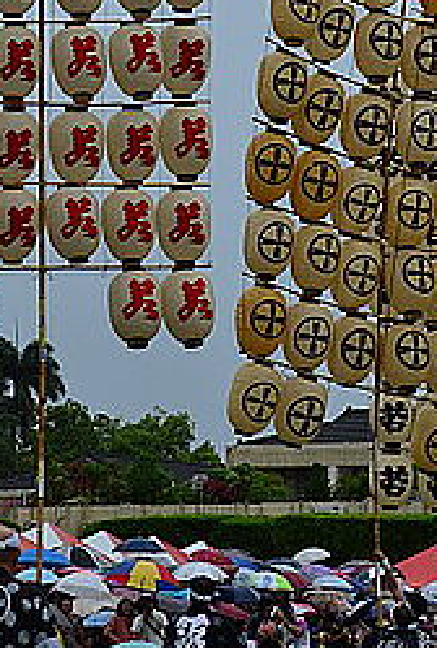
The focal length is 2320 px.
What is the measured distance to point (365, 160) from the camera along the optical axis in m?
25.2

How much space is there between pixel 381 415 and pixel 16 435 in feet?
145

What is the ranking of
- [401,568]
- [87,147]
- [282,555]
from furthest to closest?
1. [282,555]
2. [401,568]
3. [87,147]

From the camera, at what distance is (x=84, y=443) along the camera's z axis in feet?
229

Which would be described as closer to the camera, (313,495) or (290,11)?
(290,11)

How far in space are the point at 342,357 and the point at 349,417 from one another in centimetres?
5116

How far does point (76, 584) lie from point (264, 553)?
20661 millimetres

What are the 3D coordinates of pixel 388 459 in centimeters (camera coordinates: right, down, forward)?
(195, 154, 2654)

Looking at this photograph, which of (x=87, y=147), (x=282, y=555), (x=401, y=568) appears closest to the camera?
(x=87, y=147)

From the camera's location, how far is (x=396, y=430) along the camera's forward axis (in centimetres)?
2655

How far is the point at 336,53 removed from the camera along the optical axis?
82.1 feet

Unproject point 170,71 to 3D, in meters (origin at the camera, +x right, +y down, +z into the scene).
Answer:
(-0.46, -2.42, 22.14)

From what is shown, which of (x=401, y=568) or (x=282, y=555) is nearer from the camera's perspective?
(x=401, y=568)

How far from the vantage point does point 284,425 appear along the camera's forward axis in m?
24.6

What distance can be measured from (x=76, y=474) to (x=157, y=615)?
34955 millimetres

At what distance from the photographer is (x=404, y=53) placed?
2585 centimetres

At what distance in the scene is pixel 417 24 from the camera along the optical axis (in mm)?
26027

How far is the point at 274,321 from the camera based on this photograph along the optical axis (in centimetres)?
2441

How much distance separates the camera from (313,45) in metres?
24.8

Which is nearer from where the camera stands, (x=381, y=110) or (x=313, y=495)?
(x=381, y=110)

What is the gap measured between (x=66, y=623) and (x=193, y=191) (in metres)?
5.93

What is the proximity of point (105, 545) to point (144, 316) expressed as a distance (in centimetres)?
1696

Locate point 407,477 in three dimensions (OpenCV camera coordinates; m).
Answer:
(2.18, 1.77, 26.85)
